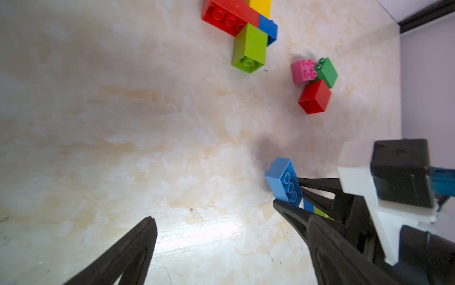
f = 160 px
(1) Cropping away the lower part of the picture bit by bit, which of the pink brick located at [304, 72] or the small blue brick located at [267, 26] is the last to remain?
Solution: the small blue brick
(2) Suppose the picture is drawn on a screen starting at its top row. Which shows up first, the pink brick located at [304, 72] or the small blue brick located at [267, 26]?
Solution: the small blue brick
